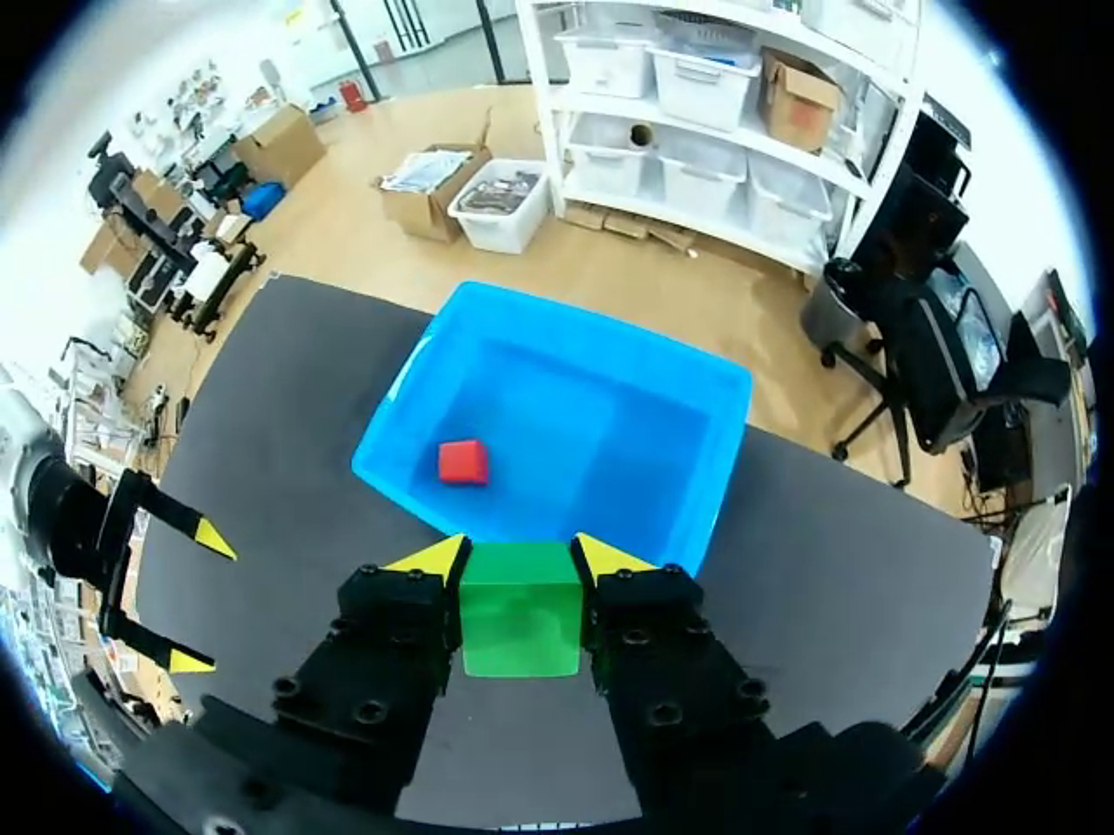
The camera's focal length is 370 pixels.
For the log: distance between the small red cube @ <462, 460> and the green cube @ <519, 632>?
17.7 cm

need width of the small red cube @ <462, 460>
3.4 cm

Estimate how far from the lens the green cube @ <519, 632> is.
8.7 cm

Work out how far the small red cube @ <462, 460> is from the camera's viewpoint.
25.7 cm

